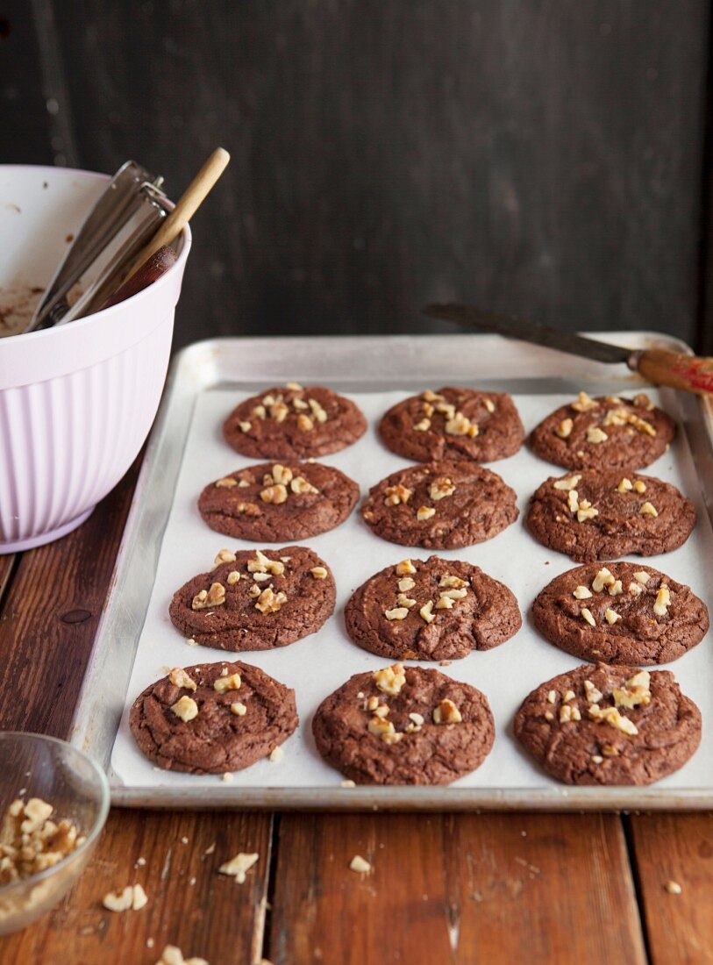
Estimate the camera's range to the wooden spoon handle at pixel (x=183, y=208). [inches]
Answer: 34.6
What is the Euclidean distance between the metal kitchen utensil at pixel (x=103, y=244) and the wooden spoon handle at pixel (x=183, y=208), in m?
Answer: 0.084
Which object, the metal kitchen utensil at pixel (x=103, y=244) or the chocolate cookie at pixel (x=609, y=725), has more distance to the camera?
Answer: metal kitchen utensil
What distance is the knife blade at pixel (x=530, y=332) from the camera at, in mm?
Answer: 1050
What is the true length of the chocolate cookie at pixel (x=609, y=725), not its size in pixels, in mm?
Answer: 86
